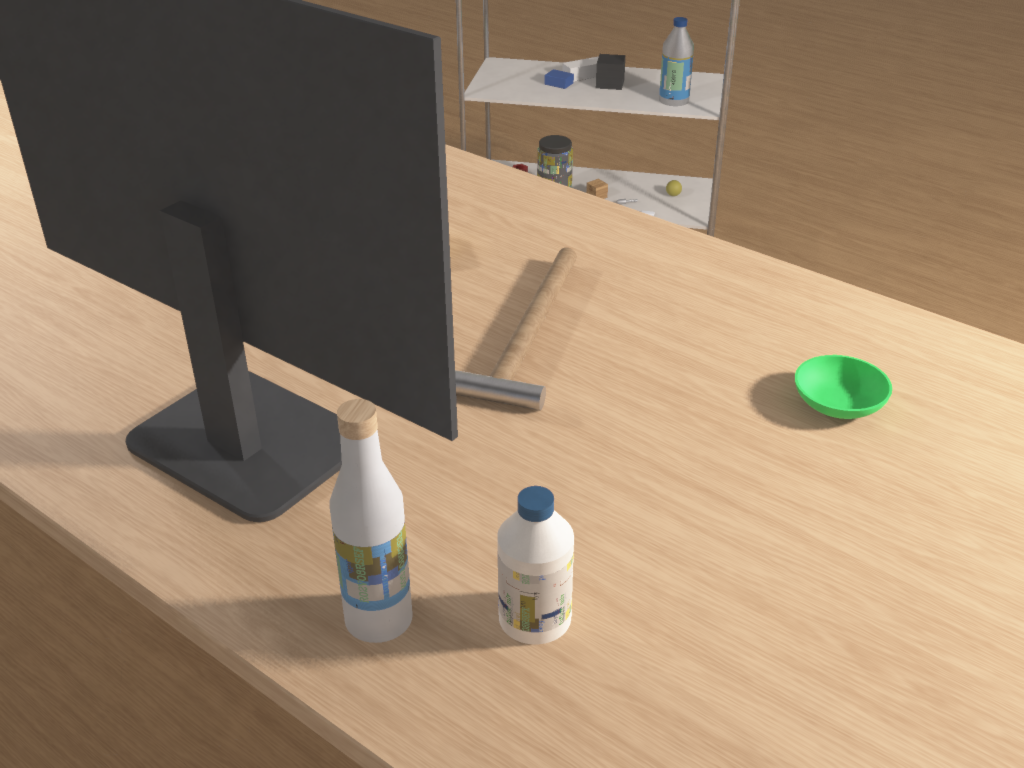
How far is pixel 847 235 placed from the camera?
328.3 centimetres

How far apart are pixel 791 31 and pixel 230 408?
3993 millimetres

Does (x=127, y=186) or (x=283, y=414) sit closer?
(x=127, y=186)

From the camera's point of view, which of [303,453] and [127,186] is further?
[303,453]

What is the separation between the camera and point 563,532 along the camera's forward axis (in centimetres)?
95.9

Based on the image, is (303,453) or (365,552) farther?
(303,453)

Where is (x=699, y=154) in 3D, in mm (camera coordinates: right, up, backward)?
(600, 734, -3714)

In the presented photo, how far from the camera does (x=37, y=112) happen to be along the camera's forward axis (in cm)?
115.3

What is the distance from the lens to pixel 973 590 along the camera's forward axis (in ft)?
3.453

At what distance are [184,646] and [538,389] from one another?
113.4 cm

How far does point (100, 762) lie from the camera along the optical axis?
1892mm

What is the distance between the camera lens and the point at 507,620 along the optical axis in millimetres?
1003

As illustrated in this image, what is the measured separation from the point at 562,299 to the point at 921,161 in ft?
8.518

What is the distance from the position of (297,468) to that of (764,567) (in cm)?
47.1

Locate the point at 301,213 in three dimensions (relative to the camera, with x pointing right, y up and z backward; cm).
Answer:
(-17.7, 14.3, -97.6)

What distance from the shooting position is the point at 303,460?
119.0 centimetres

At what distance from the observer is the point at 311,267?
39.52 inches
